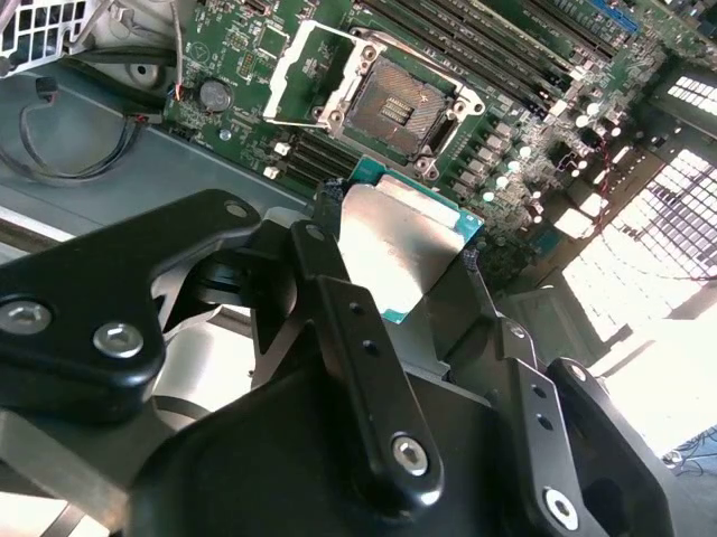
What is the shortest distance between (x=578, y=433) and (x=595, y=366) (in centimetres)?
17.7

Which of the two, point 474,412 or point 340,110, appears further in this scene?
point 340,110

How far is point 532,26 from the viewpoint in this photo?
0.887 feet

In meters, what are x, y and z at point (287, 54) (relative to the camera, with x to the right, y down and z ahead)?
(-0.038, -0.114, 0.237)

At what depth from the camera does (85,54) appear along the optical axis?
29.8 centimetres

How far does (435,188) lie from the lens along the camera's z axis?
1.106 feet

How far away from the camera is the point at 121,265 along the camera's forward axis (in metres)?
0.076

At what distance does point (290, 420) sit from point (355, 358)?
0.58 inches

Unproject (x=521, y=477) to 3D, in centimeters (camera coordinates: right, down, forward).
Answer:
(2.6, 3.4, 7.1)

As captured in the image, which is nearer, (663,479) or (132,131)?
(663,479)

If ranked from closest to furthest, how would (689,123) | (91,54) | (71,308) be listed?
(71,308) < (689,123) < (91,54)

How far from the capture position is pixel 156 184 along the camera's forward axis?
0.269 meters

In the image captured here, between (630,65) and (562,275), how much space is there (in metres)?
0.147

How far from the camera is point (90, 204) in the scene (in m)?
0.226

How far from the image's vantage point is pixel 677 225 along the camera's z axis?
263 mm

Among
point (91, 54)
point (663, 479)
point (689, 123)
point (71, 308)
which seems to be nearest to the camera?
point (71, 308)

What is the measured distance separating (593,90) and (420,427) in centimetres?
30.3

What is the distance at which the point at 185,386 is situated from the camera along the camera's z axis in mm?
378

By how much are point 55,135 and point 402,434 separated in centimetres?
28.0

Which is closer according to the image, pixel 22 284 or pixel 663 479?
pixel 22 284

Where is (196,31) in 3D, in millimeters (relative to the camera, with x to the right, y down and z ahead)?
(-103, -149, 280)

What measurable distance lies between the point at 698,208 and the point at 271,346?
27.1cm

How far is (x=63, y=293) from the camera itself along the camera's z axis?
66mm
